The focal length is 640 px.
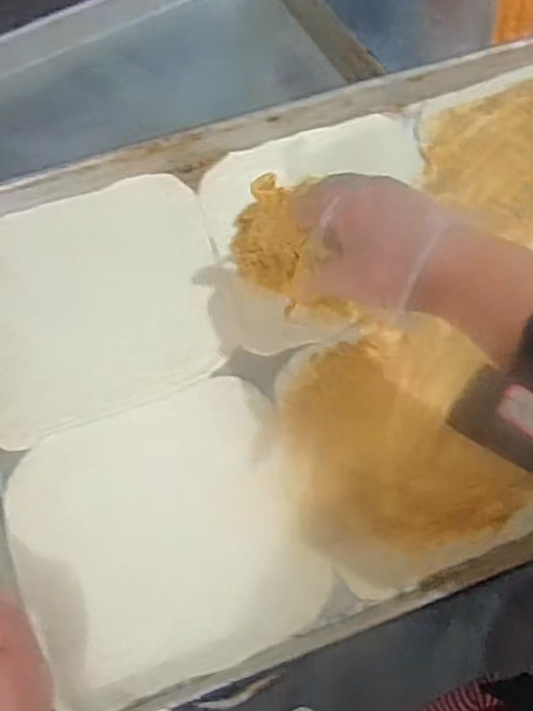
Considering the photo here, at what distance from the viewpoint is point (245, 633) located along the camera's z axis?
1.326 feet

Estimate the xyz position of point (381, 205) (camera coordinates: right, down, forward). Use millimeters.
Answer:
(66, -80, 356)

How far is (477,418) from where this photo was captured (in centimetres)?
29.9

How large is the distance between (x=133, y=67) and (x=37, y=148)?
120mm

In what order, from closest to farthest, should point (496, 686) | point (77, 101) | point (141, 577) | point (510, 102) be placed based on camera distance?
point (496, 686) < point (141, 577) < point (510, 102) < point (77, 101)

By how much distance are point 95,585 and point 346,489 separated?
0.173 meters

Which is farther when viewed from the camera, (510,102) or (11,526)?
(510,102)

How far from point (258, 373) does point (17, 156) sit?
1.069ft

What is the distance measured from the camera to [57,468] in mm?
451

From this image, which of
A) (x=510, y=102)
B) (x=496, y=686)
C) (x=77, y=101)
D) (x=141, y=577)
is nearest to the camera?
(x=496, y=686)

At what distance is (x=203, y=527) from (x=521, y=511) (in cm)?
21.6

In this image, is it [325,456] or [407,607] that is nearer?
[407,607]

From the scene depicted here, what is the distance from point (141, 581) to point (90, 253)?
255mm

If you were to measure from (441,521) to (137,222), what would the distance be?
32.9 cm

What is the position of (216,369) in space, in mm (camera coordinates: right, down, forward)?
(-32, 15, 479)

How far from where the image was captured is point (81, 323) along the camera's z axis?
50.7 centimetres

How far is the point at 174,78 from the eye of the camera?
655mm

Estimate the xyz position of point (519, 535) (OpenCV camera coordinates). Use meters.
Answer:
(0.171, 0.123, 0.399)

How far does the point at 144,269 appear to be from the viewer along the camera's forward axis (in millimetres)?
521

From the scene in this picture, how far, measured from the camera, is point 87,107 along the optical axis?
2.137 ft

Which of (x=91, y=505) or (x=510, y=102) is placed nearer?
(x=91, y=505)

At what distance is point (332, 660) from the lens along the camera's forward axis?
119.0 centimetres

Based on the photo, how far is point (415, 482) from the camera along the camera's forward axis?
1.385 ft
